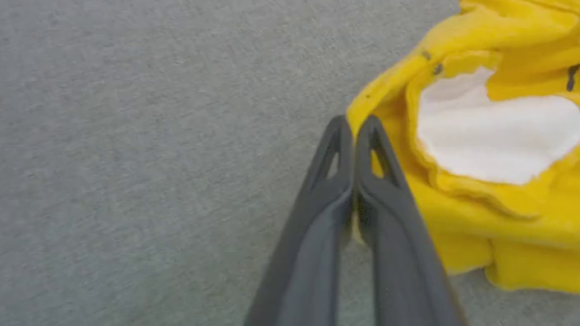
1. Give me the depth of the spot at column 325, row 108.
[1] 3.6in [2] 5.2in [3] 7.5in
3
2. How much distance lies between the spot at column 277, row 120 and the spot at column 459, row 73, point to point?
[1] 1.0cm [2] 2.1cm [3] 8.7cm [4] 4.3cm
3
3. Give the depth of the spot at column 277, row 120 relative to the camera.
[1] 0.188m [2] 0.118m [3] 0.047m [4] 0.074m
1
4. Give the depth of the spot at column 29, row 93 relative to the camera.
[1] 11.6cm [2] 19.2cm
2
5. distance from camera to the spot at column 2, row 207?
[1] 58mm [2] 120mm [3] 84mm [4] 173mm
4
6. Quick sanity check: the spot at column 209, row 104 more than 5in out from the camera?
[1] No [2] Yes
2
